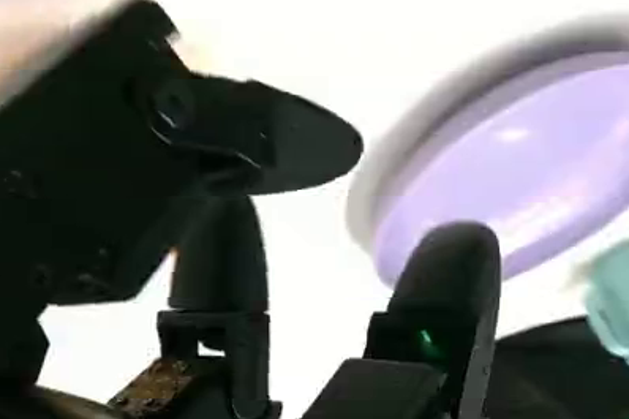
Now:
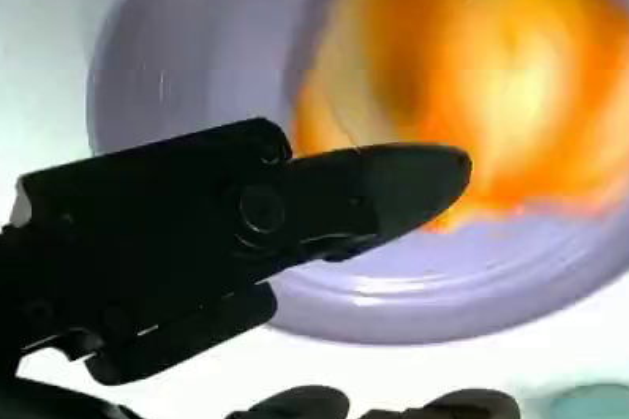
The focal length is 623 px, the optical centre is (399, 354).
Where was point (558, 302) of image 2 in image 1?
[607, 218]
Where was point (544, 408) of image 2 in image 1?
[588, 269]
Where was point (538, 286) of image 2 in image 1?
[592, 212]
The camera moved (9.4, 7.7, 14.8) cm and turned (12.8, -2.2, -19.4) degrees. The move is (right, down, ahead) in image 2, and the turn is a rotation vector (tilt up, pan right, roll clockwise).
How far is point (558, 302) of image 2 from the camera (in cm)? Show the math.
In image 1: (607, 218)
Lens distortion: small
With the camera's turn undone = (607, 218) rotated by (-12.8, 2.2, 19.4) degrees = (642, 436)
Parallax in y = 436 - 302 = 134 px
Pixels from centre = 436 - 354 = 82 px
Depth = (focal length * move down - pixels from centre * move ahead) / parallax = (623 * 7.7 - 82 * 14.8) / 134 = (4797.1 - 1213.6) / 134 = 3583.5 / 134 = 26.7 cm
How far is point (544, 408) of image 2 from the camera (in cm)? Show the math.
In image 1: (588, 269)
Lens distortion: small
With the camera's turn undone = (588, 269) rotated by (-12.8, 2.2, 19.4) degrees = (610, 479)
Parallax in y = 479 - 408 = 71 px
Pixels from centre = 479 - 354 = 125 px
Depth = (focal length * move down - pixels from centre * move ahead) / parallax = (623 * 7.7 - 125 * 14.8) / 71 = (4797.1 - 1850) / 71 = 2947.1 / 71 = 41.5 cm
